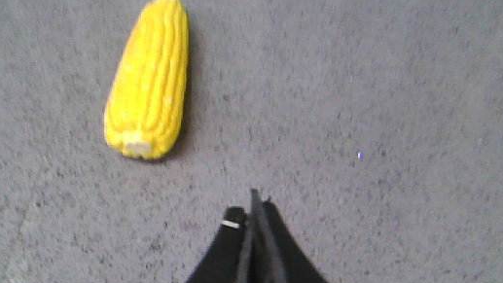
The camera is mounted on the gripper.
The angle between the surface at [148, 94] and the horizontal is 11 degrees.
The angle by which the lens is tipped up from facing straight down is 40 degrees.
